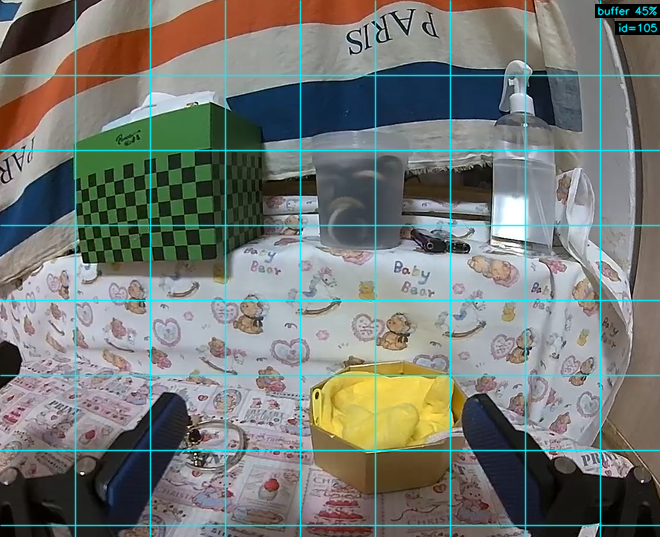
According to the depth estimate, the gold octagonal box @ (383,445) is 7.0 inches from the camera.
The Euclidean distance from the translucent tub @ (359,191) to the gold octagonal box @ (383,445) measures 7.9 inches.
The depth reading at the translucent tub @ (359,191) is 10.9 inches.
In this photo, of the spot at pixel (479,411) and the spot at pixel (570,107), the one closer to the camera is the spot at pixel (479,411).
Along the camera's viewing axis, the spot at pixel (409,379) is 10.6 inches out.
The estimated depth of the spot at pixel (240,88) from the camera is 12.9 inches.
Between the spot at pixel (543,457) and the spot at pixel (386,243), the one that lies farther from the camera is the spot at pixel (386,243).
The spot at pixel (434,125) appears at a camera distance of 11.8 inches.
